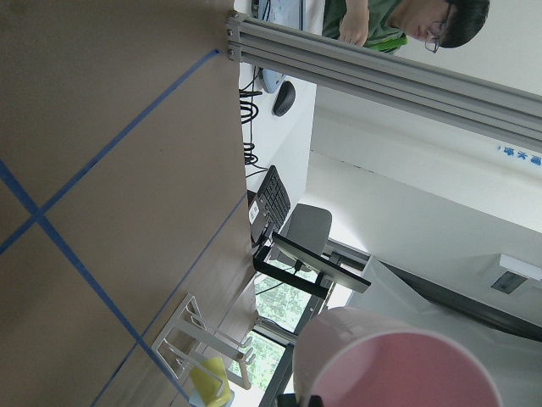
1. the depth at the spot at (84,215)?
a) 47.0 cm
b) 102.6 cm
a)
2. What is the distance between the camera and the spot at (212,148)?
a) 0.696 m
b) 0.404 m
a)
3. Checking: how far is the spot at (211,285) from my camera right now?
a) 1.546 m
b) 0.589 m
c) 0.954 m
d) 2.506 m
c)
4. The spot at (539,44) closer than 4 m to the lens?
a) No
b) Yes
b)
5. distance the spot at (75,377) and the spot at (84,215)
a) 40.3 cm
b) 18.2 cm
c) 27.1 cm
c)
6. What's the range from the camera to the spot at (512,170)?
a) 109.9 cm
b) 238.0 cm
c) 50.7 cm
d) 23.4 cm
b)
